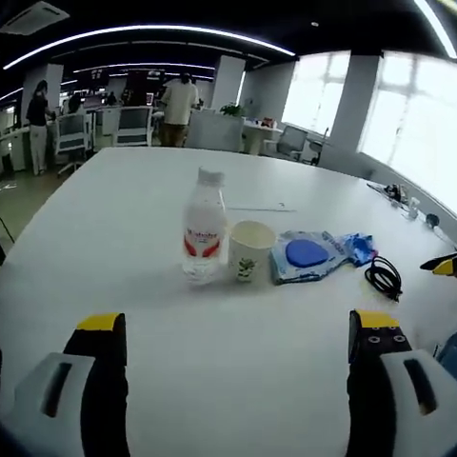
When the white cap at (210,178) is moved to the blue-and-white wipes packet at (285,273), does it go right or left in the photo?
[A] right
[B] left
[A]
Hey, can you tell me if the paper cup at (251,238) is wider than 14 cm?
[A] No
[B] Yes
[A]
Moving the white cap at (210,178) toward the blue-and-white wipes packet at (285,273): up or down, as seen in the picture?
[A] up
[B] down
[B]
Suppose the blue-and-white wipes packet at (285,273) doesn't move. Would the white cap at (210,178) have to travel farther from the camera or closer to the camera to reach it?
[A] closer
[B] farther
[B]
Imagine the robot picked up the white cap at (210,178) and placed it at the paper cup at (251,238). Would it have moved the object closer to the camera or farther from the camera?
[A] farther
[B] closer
[A]
